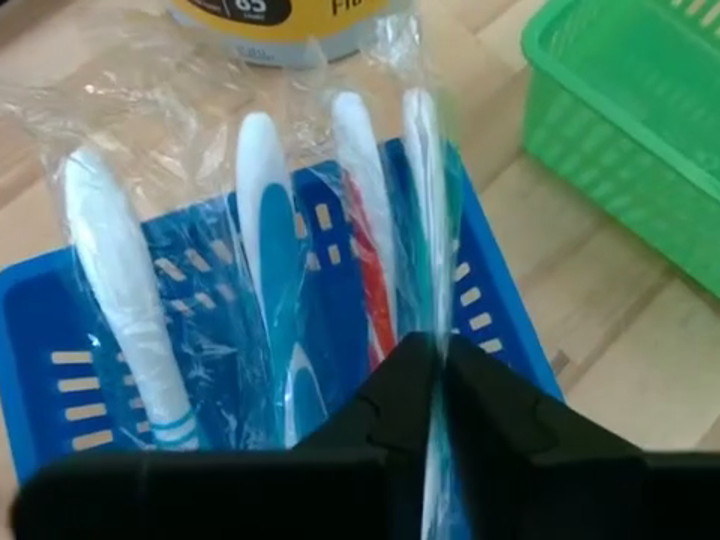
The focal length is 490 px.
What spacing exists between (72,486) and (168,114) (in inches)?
6.79

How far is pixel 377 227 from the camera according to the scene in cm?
11.0

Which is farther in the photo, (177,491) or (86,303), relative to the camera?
(86,303)

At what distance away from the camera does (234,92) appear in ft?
0.610

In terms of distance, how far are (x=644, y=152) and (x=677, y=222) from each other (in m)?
0.033

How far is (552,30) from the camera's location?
13.1 cm

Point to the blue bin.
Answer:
[38,324]

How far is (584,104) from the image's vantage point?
12.3cm

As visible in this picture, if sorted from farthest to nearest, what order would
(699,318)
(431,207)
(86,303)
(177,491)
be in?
(699,318) → (86,303) → (431,207) → (177,491)

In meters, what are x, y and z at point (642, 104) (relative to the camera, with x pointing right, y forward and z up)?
(0.110, 0.181, 0.065)

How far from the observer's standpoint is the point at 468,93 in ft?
0.607

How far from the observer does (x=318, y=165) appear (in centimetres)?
12.6

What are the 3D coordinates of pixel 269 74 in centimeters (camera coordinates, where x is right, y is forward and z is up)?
(-3.4, 18.7, 7.4)

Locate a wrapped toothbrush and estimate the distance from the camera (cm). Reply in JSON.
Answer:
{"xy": [420, 225], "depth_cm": 10.6}

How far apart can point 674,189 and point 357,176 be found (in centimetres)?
8.8

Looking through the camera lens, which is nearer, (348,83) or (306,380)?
(306,380)

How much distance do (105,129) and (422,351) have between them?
0.153 m

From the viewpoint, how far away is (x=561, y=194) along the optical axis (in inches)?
6.91

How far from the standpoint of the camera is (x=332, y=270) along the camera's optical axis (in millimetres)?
146
